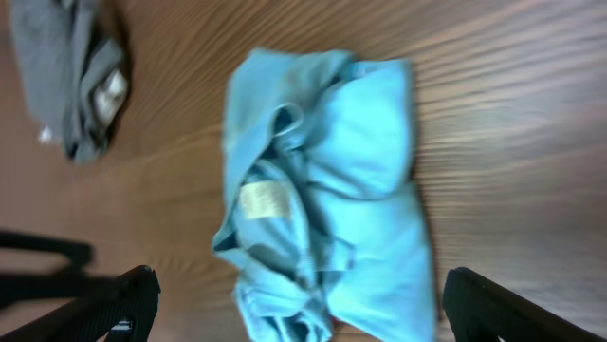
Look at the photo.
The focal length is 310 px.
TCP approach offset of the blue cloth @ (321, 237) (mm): 109
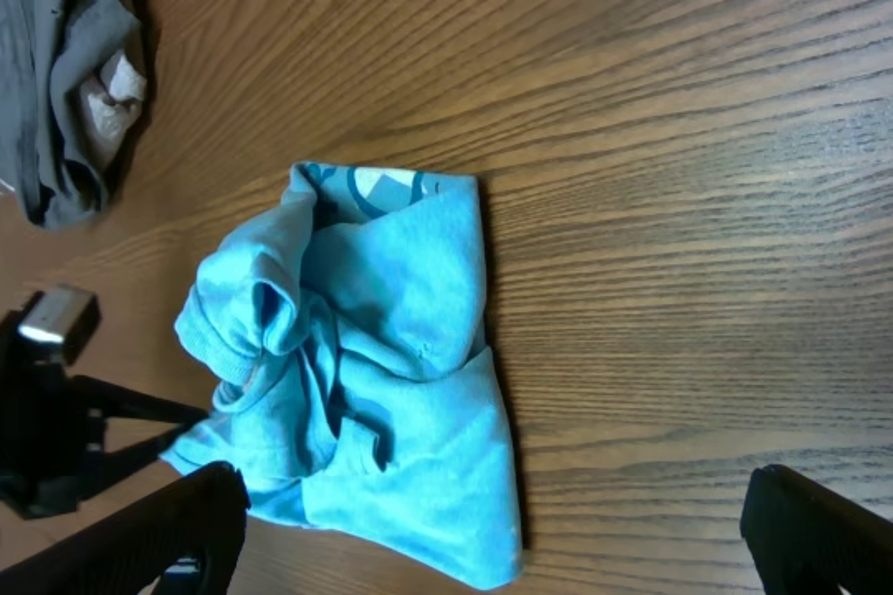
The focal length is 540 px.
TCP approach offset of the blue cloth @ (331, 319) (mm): 178
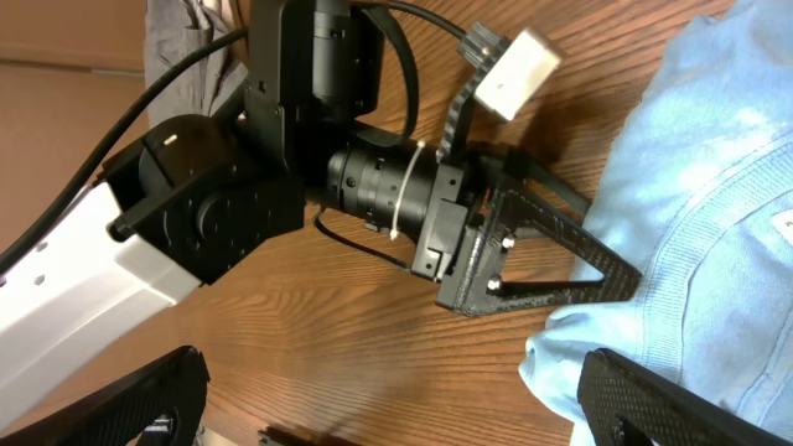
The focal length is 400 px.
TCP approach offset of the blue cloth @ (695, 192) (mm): 106
